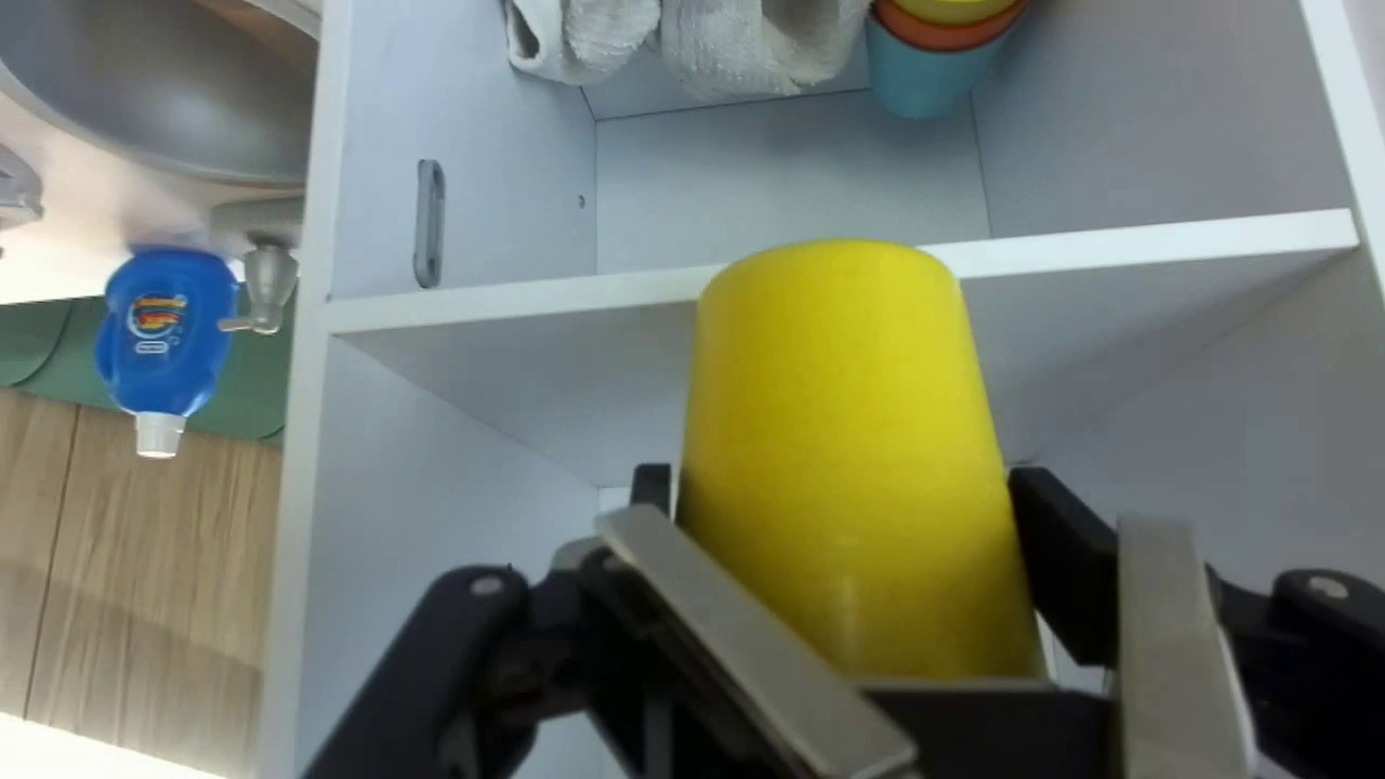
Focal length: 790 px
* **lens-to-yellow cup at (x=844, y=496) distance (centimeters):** 13.2
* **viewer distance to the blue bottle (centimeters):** 47.9
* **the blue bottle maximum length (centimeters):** 12.7
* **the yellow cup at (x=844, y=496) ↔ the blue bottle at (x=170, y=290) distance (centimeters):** 49.4
